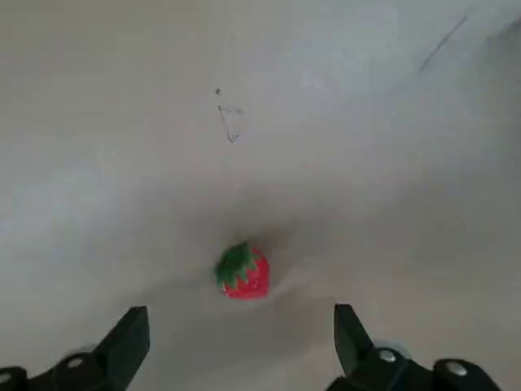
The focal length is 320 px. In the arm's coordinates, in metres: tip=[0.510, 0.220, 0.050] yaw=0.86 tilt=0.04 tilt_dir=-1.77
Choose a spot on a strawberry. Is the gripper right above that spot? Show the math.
Strawberry: pixel (242, 268)
Where the gripper would land: (248, 287)
Gap right in the image ≈ -0.003 m
Gap up in the image ≈ 0.011 m
Image right, in the arm's axes = (cos(yaw), sin(yaw)) = (cos(0.86), sin(0.86)) = (0.652, 0.758)
Image up, in the arm's axes = (-sin(yaw), cos(yaw)) = (-0.758, 0.652)
Move = gap right × image right + gap up × image up = -0.003 × (0.652, 0.758) + 0.011 × (-0.758, 0.652) = (-0.010, 0.005) m
Goal = tip + move = (0.510, 0.220) + (-0.010, 0.005) = (0.500, 0.225) m
Distance to move = √((-0.010)² + 0.005²) = 0.011 m
Lined up (within 0.02 m)? 0.011 < 0.02, so yes
